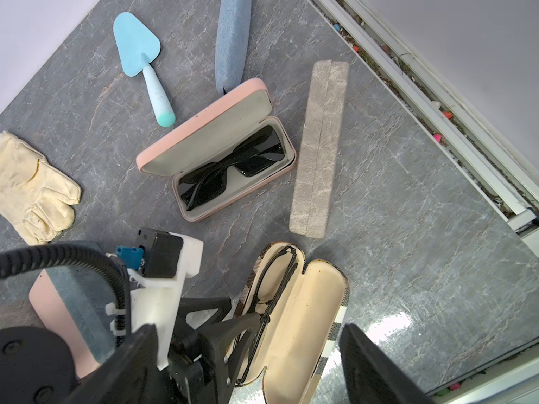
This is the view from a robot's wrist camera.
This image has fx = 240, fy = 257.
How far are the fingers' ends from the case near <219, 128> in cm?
21.4

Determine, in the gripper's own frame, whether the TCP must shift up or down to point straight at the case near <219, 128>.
up

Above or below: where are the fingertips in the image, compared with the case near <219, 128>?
below

